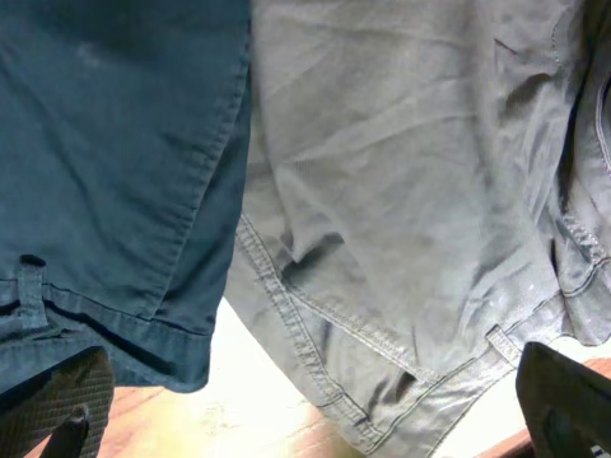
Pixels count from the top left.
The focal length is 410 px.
**my fingertips and the grey garment at (442, 191), less than 4 in apart?**
no

**How far ahead, along the approach direction, is the navy hem at (98, 313) from the gripper fingers in inches?**
3.9 in

**How far left/right must the TCP travel to sit in line with the navy hem at (98, 313) in inches?**
4.3 in to the left

